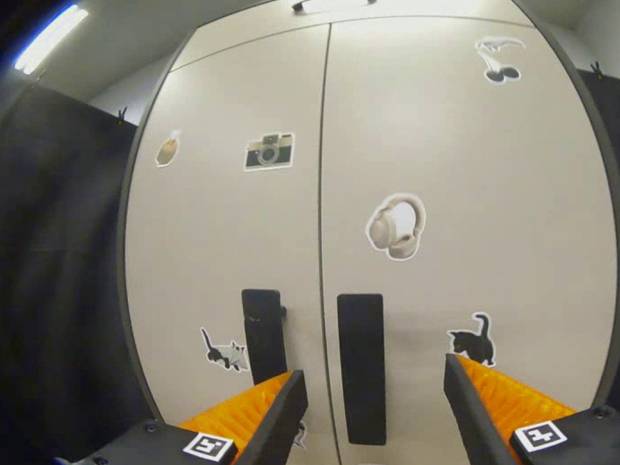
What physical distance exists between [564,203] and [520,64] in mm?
187

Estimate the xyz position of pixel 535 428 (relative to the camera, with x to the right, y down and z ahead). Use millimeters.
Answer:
(65, 70, 47)

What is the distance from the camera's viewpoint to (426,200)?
0.22 metres

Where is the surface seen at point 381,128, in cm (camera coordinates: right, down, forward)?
(6.1, -10.9, 24.1)

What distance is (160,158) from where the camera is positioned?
0.33 m

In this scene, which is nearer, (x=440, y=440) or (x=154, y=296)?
(x=440, y=440)

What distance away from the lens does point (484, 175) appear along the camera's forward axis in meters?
0.20

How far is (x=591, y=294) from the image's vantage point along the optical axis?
15.3 cm

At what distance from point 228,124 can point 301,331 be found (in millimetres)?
258

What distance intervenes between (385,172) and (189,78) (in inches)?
13.47

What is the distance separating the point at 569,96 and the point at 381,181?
0.24 meters

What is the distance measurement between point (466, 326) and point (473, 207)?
0.11 metres

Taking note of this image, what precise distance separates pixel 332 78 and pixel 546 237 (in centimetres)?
27.4

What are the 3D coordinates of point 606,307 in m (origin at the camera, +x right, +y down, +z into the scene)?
(0.261, 0.076, 0.144)

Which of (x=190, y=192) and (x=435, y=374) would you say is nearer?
(x=435, y=374)

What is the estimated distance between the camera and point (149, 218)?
0.31m

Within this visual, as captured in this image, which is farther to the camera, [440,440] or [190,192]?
[190,192]

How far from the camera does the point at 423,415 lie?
0.641ft

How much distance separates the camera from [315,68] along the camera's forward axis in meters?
0.27

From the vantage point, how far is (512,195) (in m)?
0.19

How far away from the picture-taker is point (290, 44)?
0.29 meters
